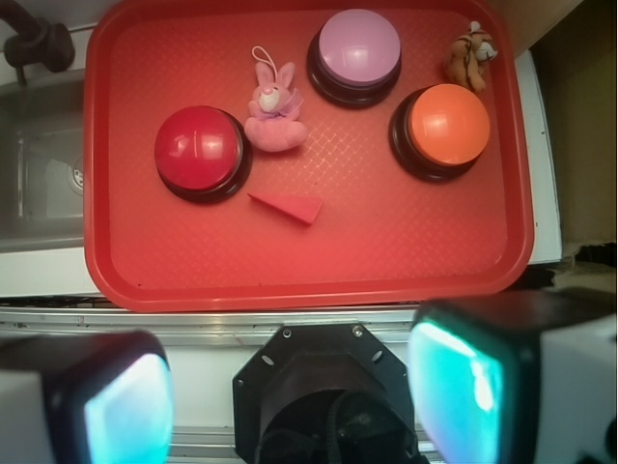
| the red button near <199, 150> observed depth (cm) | 26.8 |
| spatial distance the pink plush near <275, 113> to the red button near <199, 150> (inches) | 2.9 |
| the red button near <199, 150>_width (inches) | 3.1 |
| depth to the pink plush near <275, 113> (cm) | 27.3 |
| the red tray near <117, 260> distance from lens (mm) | 299 |
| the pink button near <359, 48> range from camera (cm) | 26.6 |
